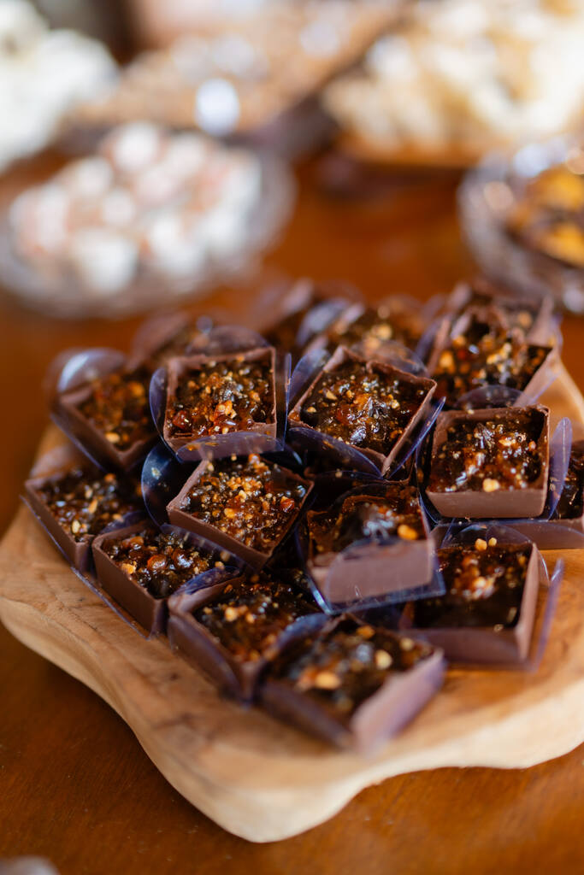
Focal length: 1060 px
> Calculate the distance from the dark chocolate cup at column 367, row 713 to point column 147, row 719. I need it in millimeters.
Around 59 mm, point to point.
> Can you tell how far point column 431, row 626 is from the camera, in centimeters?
The camera is 26.2 cm from point column 431, row 626.
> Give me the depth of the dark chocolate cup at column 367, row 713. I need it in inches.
The dark chocolate cup at column 367, row 713 sits about 9.4 in away.
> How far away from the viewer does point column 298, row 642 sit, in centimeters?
The depth is 26.2 cm.
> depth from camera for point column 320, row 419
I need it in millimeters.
Around 291 mm.
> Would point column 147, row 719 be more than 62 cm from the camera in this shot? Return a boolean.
false
